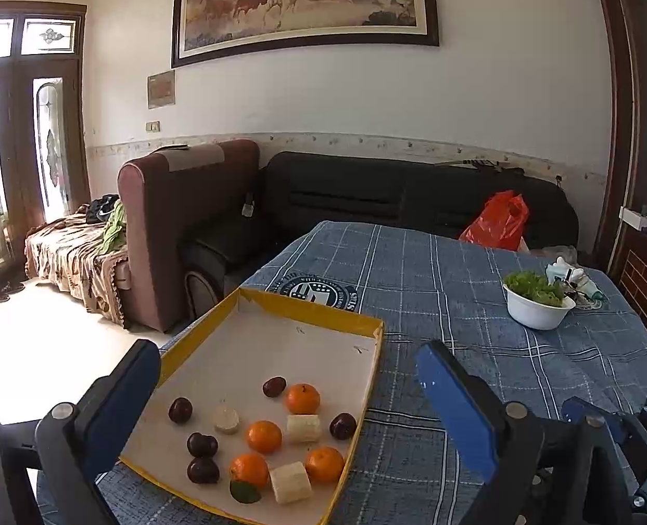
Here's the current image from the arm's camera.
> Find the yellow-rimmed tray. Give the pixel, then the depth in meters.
(317, 316), 0.47 m
